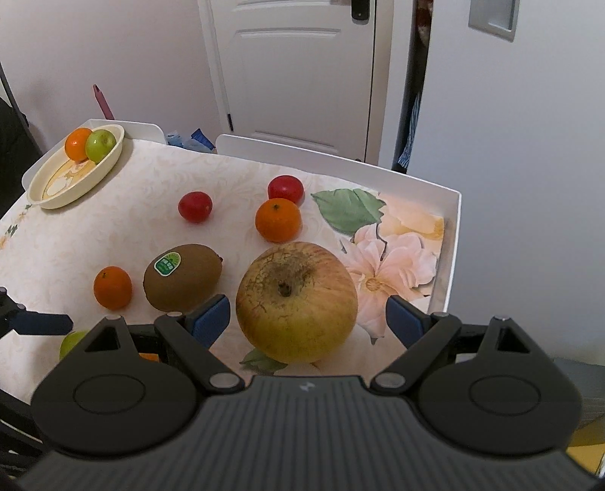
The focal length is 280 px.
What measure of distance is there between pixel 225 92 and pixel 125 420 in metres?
1.54

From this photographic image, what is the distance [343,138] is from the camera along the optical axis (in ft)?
4.07

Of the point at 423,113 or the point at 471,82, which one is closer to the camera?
the point at 471,82

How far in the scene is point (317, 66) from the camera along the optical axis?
102.5 cm

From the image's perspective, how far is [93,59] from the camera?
650 millimetres

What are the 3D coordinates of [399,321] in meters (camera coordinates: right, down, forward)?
(0.040, 0.039, 0.113)

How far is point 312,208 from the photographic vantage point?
265mm

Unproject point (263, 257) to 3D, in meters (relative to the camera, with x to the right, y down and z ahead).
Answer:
(-0.025, 0.016, 0.167)

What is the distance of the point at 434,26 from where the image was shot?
18.6 cm

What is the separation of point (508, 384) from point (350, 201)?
224 millimetres

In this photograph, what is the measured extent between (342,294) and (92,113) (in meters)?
1.12

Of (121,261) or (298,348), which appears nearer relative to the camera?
(298,348)

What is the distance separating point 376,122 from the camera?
1.10 metres

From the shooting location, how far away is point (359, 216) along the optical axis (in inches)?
9.91

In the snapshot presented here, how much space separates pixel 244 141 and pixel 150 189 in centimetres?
13.0

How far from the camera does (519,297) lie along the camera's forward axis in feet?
1.23

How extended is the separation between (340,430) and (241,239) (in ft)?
0.71

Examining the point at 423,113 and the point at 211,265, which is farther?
the point at 423,113

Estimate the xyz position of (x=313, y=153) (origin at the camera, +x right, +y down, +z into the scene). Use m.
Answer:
(0.008, -0.076, 0.267)

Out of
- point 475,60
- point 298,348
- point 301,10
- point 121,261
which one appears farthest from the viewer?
point 301,10

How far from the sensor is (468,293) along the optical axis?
42.8 cm

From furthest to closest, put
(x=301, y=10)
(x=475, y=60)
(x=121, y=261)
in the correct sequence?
(x=301, y=10)
(x=121, y=261)
(x=475, y=60)

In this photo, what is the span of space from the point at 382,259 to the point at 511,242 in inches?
9.33
